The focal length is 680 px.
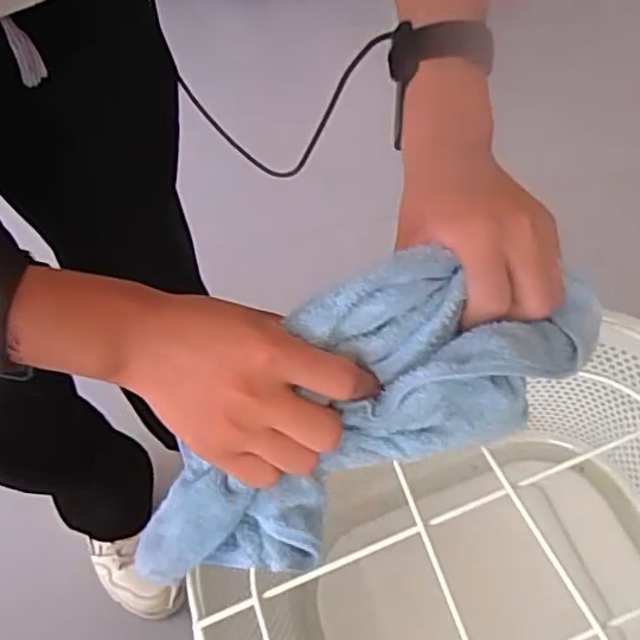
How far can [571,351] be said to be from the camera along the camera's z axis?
0.350 m

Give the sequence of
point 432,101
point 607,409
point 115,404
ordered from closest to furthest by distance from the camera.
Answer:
point 432,101
point 607,409
point 115,404

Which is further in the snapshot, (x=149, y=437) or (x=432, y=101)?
(x=149, y=437)

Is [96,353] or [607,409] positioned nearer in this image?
[96,353]

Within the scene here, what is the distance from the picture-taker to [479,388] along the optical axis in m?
0.347

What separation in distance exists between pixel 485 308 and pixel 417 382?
5.4 cm

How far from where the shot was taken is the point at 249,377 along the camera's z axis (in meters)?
0.324

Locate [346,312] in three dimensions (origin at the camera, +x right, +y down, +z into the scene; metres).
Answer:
(0.013, -0.004, 0.335)

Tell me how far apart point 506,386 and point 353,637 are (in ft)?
0.808

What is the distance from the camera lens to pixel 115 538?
37.34 inches

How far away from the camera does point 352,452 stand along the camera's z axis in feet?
1.151

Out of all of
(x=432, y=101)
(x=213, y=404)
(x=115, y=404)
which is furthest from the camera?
(x=115, y=404)

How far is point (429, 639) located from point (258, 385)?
0.890 feet

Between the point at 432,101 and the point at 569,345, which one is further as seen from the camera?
the point at 432,101

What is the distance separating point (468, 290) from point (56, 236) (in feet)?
1.530

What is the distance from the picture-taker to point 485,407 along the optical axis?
13.65 inches

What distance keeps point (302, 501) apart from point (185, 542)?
0.204ft

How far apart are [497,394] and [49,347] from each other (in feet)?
0.742

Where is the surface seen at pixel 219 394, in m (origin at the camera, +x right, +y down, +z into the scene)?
(-0.048, 0.036, 0.328)

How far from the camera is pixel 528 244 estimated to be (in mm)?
356

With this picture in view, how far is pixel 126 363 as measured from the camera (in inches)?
13.61

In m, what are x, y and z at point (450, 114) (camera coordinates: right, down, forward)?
(0.076, -0.119, 0.392)

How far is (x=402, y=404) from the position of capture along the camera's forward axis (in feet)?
1.113
